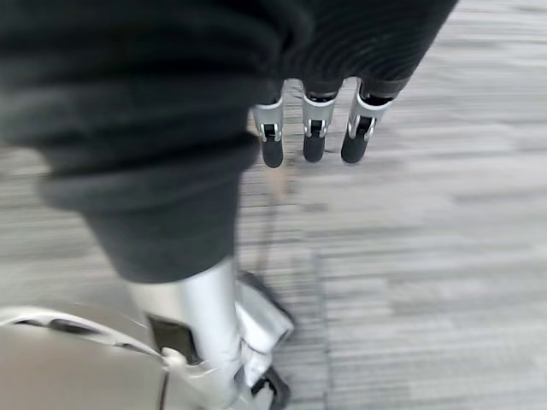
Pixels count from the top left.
Operator: In this picture, how far from the camera is the spot at (x=87, y=96)? Give it in centimeters.
Robot: approx. 5 cm
Operator: In this picture, how far from the camera is the spot at (x=311, y=207)? Give it in centimeters.
Robot: approx. 73 cm
Operator: In this picture, how far from the camera is the spot at (x=360, y=268)? Give it in centimeters.
Robot: approx. 67 cm
